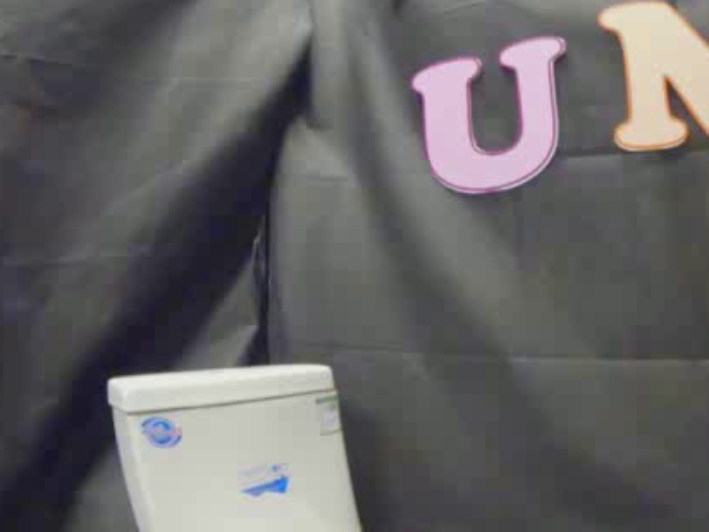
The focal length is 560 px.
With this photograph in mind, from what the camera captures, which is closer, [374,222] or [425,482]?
[425,482]

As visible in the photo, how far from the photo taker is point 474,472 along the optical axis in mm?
908

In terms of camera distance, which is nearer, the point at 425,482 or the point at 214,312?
the point at 425,482

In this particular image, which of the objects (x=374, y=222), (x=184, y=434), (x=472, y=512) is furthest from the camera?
(x=374, y=222)

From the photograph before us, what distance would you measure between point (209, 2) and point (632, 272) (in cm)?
105.3

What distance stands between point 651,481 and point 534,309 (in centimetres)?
37.4

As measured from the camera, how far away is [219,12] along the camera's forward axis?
3.545 feet

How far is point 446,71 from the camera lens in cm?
99.6

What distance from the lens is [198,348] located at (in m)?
1.066

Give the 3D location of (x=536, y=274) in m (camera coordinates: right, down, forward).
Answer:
(0.289, 0.014, 0.869)

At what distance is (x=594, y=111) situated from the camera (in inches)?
31.82

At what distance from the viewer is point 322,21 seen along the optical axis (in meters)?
1.183

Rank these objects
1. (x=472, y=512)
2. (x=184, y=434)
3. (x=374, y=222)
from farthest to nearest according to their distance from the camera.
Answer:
(x=374, y=222) → (x=472, y=512) → (x=184, y=434)

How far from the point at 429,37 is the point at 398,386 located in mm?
764

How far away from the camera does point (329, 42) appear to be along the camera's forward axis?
1173 millimetres

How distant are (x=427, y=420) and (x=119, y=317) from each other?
59.9cm

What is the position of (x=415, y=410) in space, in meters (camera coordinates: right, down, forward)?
(0.102, 0.295, 0.985)

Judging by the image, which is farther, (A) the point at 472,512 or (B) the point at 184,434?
(A) the point at 472,512

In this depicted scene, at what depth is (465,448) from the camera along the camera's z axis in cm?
92.1

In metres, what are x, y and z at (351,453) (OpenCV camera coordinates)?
(-0.023, 0.411, 1.059)

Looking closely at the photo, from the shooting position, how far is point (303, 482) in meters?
0.756

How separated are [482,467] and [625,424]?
0.890 feet

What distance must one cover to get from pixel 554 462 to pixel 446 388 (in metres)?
0.239
